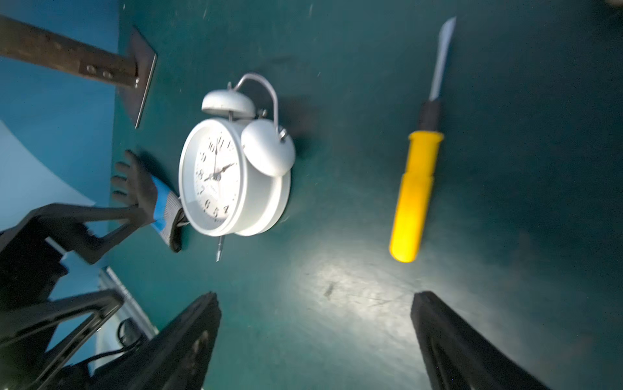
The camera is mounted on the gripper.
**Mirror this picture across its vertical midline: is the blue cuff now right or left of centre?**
right

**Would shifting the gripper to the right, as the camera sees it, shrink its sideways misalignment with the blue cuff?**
no

